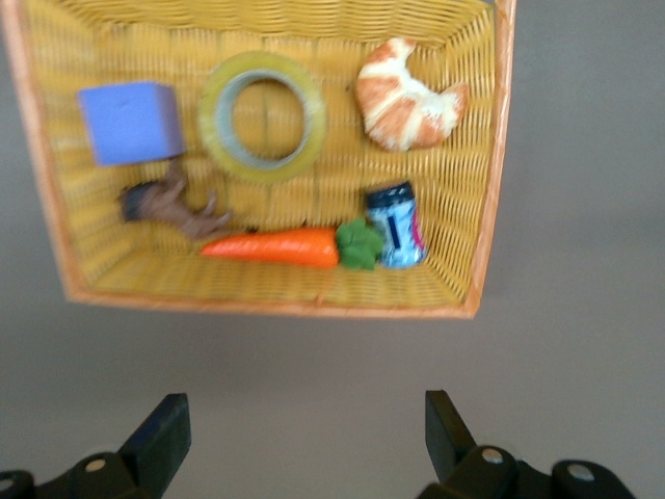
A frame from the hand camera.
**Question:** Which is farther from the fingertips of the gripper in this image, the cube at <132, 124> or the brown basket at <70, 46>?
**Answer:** The brown basket

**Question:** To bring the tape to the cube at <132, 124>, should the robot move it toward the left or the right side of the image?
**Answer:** Left

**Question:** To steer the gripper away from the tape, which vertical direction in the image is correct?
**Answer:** Down

